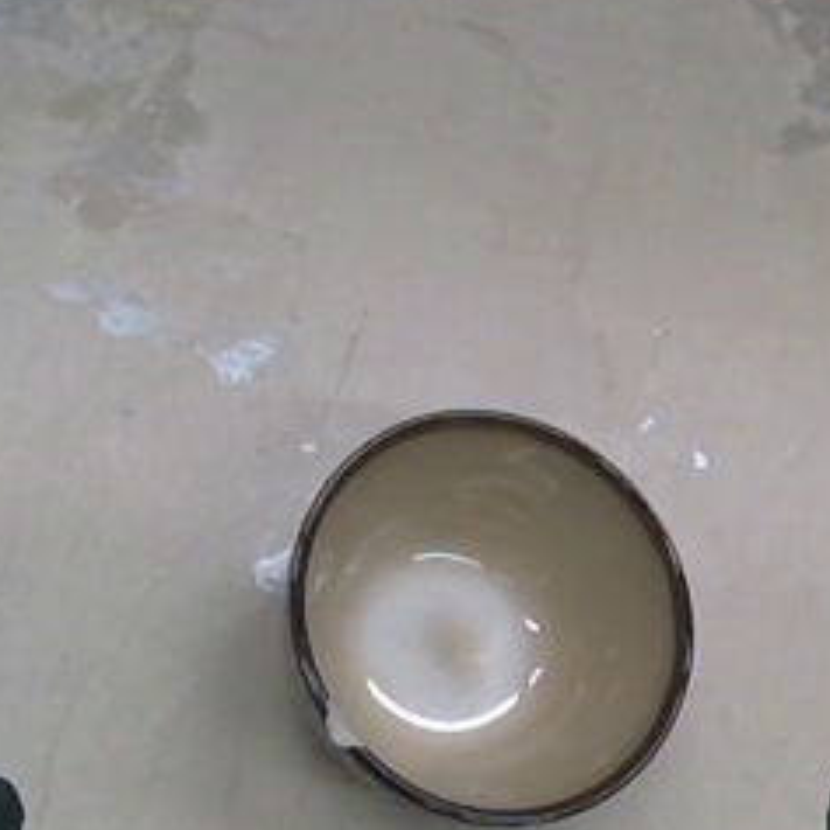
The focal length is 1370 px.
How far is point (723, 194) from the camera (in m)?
0.504
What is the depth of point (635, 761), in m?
0.358
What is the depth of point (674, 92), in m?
0.510
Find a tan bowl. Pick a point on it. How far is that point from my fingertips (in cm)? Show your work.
Where the fingertips would meet: at (421, 805), depth ~ 14.8 cm
Tan bowl: at (492, 597), depth ~ 40.8 cm
Forward = object depth - fingertip depth = 40.8 - 14.8 = 26.0 cm
Right of the fingertips ~ 0.7 cm
Down from the fingertips ~ -1.8 cm
Distance = sqrt(forward**2 + right**2 + down**2) = sqrt(26.0**2 + 0.7**2 + (-1.8)**2) = 26.1 cm
